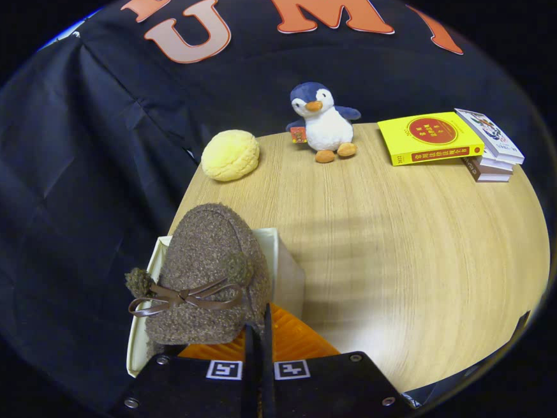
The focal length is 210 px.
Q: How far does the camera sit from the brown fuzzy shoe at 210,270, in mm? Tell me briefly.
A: The range from the camera to the brown fuzzy shoe at 210,270 is 129 mm.
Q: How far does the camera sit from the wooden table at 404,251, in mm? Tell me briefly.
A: The range from the camera to the wooden table at 404,251 is 320 mm.
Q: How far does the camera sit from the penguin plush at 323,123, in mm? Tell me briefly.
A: The range from the camera to the penguin plush at 323,123 is 450 mm.
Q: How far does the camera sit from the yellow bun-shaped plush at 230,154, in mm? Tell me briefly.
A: The range from the camera to the yellow bun-shaped plush at 230,154 is 486 mm.
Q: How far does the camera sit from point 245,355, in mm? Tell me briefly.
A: The range from the camera to point 245,355 is 74 mm.
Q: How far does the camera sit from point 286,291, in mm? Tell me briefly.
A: The range from the camera to point 286,291 is 217 mm.
